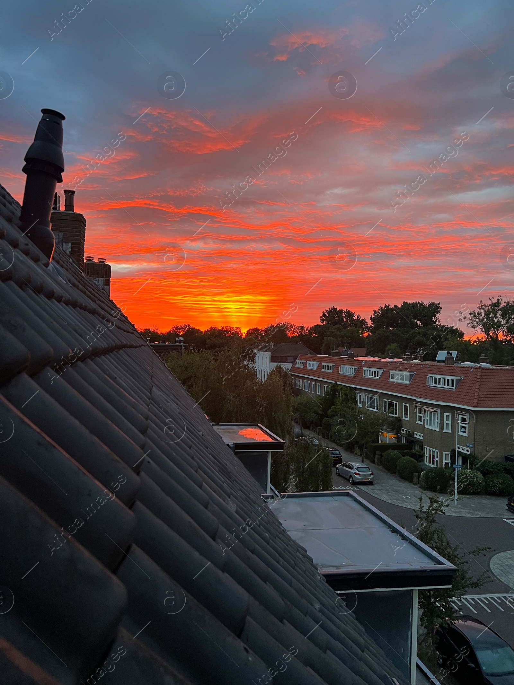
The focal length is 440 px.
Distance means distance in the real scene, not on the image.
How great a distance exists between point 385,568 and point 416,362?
34.2 m

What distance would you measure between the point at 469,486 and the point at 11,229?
30.3m

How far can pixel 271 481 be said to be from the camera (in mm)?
17250

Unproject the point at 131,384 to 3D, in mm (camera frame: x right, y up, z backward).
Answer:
(-906, -303, -3176)

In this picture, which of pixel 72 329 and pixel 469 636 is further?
pixel 469 636

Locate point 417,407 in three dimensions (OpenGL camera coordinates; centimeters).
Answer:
(1243, -505, -3416)

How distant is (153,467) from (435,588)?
5.87m

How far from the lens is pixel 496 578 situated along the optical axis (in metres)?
16.9

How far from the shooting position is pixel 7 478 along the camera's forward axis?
856mm

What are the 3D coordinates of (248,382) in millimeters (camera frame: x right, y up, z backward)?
(-394, -1829, -20406)

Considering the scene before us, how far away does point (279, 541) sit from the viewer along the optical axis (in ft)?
9.11

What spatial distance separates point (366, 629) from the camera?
21.5ft

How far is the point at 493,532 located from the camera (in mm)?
21438

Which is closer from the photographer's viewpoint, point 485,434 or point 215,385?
point 215,385

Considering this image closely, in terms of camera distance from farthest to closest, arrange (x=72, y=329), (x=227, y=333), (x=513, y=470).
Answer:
(x=227, y=333) → (x=513, y=470) → (x=72, y=329)

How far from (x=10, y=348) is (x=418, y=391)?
3555 cm

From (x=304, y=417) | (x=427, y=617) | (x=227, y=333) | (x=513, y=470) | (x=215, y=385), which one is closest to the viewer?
(x=427, y=617)

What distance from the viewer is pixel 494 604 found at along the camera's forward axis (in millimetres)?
14875

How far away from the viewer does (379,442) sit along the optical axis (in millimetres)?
36938

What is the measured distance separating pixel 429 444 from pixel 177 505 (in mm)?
33931

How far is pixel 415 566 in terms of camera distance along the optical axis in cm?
589

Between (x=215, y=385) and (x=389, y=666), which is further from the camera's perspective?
(x=215, y=385)

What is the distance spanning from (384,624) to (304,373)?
4819cm
